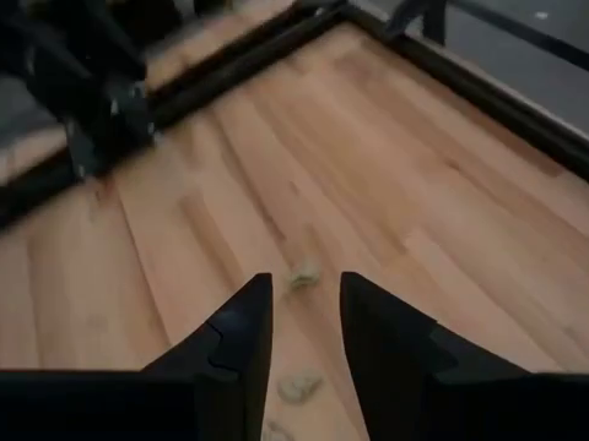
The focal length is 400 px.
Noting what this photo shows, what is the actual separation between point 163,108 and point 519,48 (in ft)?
5.209

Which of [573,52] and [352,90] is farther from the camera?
[573,52]

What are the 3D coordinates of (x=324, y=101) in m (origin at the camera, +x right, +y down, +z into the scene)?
(0.036, -0.146, 0.495)

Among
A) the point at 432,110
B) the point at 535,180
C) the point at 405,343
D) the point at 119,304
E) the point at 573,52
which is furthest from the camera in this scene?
the point at 573,52

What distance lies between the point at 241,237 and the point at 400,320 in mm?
344

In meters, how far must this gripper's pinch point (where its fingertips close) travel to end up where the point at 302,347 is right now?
0.245

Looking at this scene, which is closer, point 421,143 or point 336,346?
point 336,346

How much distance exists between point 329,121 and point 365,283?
0.397m

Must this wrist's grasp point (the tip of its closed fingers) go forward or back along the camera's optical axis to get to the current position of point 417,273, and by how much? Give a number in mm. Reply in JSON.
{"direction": "forward", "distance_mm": 242}

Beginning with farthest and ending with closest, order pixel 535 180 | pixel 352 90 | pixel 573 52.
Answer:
pixel 573 52, pixel 352 90, pixel 535 180

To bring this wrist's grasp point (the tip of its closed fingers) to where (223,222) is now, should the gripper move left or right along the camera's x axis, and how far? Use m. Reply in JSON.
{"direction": "left", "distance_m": 0.078}

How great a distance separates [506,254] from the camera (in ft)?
1.125

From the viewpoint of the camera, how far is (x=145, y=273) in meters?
0.417

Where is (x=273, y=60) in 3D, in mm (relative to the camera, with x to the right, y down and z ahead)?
(-31, -224, 560)

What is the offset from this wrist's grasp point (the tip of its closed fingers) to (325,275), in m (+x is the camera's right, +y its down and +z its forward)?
(0.026, 0.031, 0.260)

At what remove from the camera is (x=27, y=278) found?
45.2 centimetres

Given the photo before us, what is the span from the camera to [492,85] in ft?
1.400

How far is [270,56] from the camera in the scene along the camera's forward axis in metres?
0.556

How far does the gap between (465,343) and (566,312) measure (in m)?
0.298

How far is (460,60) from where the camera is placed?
464mm

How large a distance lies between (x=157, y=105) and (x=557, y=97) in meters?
1.439

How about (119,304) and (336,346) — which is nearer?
(336,346)

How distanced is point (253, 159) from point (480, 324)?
0.287m

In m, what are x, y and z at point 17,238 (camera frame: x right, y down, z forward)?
(-0.363, 0.023, 0.495)

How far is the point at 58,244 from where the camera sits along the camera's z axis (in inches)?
18.51

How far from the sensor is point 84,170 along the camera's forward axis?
1.665 ft

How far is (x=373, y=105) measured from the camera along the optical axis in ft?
1.544
